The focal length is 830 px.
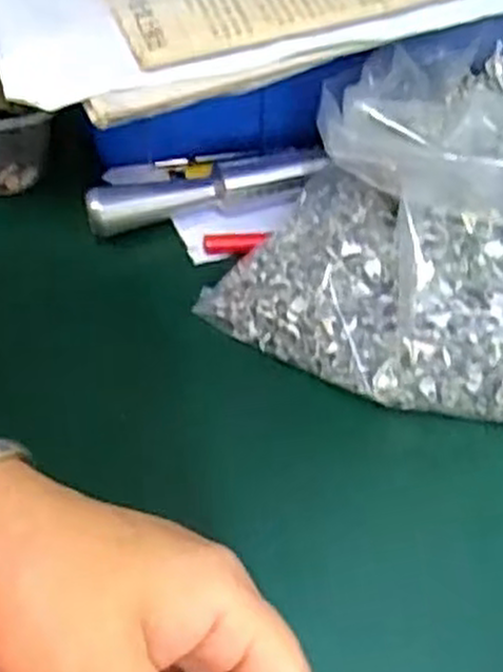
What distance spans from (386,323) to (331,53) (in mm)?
107

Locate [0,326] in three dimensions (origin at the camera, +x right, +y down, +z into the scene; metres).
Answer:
(-0.117, -0.005, 0.383)

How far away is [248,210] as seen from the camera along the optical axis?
15.12 inches

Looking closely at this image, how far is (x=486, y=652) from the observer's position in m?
0.287

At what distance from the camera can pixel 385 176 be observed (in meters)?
0.310

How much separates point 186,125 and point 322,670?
23.2 cm

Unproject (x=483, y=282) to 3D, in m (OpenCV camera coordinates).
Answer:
(0.088, -0.021, 0.318)

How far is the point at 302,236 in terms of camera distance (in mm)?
356

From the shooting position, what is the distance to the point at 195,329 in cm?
37.9

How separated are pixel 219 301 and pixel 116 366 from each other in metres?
0.060

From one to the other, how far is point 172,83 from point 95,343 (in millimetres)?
132

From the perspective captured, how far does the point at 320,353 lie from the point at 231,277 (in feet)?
0.172

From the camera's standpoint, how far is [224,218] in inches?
15.09

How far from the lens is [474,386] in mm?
314

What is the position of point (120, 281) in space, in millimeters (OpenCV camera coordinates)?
(-61, -26, 385)

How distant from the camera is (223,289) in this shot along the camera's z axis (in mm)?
356

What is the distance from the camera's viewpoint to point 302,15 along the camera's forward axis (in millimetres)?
313
